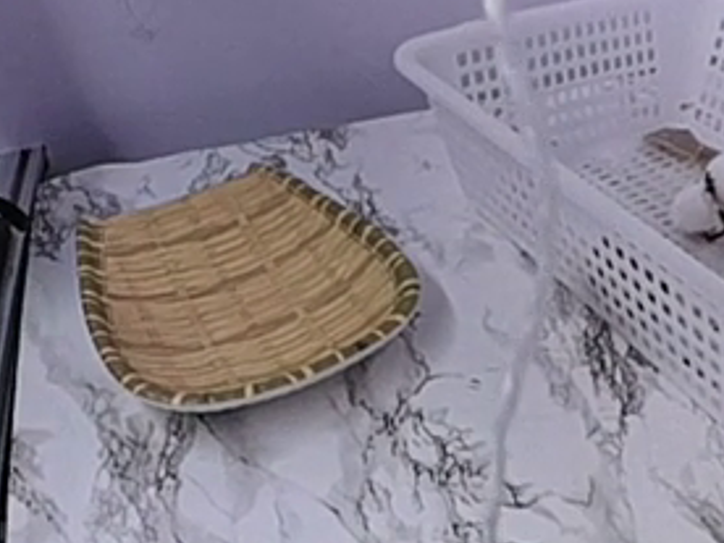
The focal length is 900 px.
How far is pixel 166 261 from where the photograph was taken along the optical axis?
0.528 m

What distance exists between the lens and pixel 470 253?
54.3cm

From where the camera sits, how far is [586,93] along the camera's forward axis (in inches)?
24.18

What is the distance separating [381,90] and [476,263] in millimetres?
267

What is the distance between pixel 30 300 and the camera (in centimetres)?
53.4

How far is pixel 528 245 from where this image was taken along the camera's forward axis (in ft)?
1.705

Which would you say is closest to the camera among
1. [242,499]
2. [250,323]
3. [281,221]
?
[242,499]

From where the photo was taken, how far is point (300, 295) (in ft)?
1.663

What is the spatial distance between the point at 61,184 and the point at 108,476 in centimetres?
31.2

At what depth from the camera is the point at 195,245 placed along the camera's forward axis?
0.541 meters

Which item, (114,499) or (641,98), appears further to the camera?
(641,98)

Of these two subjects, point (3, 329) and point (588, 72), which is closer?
point (3, 329)

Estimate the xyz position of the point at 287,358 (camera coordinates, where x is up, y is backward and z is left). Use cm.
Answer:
(-4.4, -46.2, 3.8)

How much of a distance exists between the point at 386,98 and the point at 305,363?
0.365m

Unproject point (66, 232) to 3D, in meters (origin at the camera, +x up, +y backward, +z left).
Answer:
(0.026, -0.598, 0.202)

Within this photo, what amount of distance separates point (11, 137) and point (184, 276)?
0.925 ft

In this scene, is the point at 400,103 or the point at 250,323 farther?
the point at 400,103

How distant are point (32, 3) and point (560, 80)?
40.2cm

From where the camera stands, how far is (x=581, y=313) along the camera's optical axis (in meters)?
0.488

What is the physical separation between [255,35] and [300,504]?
1.403 ft

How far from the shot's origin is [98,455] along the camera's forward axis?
1.392ft

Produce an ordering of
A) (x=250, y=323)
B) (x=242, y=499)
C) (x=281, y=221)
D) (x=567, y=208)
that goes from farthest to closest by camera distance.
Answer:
(x=281, y=221)
(x=250, y=323)
(x=567, y=208)
(x=242, y=499)

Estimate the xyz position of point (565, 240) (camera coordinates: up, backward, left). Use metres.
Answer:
(0.016, -0.455, -0.104)
